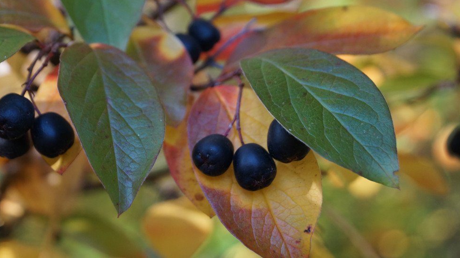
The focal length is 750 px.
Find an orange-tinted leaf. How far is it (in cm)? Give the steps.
Pixel: (333, 33)
Opposite edges: (236, 46), (420, 26)
Span in the image = sqrt((420 - 236)**2 + (46 - 26)**2) = 185 px
Physical span ~ 4.4 cm
Distance from the camera = focal length * physical span / span in the image = 750 * 4.4 / 185 = 17.8 cm
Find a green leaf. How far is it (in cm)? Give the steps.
Pixel: (112, 116)
Opposite edges: (88, 46), (131, 202)
Span in the image = sqrt((131 - 88)**2 + (202 - 46)**2) = 162 px
Physical span ~ 3.1 cm
Distance from the camera = focal length * physical span / span in the image = 750 * 3.1 / 162 = 14.4 cm
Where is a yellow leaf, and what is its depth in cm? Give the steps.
Pixel: (183, 166)
Opposite edges: (170, 126), (209, 215)
Span in the image = sqrt((209 - 170)**2 + (215 - 126)**2) = 97 px
Physical span ~ 2.1 cm
Distance from the camera = focal length * physical span / span in the image = 750 * 2.1 / 97 = 16.2 cm
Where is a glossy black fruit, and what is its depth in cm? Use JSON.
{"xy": [253, 167], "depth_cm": 14.5}
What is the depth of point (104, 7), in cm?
17.6
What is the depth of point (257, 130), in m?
0.16
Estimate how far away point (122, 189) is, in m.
0.14
